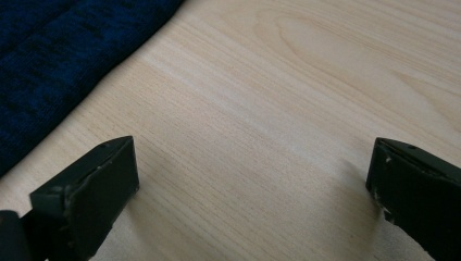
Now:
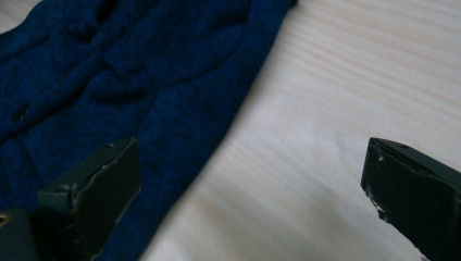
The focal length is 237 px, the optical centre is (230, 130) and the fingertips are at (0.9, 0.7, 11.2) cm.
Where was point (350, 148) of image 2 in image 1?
[287, 28]
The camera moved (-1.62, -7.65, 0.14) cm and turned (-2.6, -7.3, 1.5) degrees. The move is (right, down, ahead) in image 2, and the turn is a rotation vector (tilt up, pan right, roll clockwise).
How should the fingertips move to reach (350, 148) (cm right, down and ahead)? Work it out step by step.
Match in image 1: (287, 28)
Lens distortion: small
With the camera's turn undone = (287, 28) rotated by (2.6, 7.3, -1.5) degrees = (319, 9)
Parallax in y = 9 − 148 = -139 px
Pixels from centre = 9 − 130 = -121 px
Depth = (focal length × move down − pixels from centre × move ahead) ÷ parallax = (237 × (-7.65) − (-121) × 0.14) ÷ (-139) = (-1813.05 − (-16.94)) ÷ (-139) = -1796.11 ÷ (-139) = 12.9 cm
Right of the camera = (x − centre x) × depth ÷ focal length = (350 − 230) × 12.9 ÷ 237 = 6.5 cm
Down from the camera = (y − centre y) × depth ÷ focal length = (148 − 130) × 12.9 ÷ 237 = 1.0 cm
Offset = (right, down, depth) − fingertips = (6.5, 1.0, 12.9) − (0.9, 0.7, 11.2) = (5.6, 0.3, 1.7) cm
If I closed now, would that point be between the fingertips? no
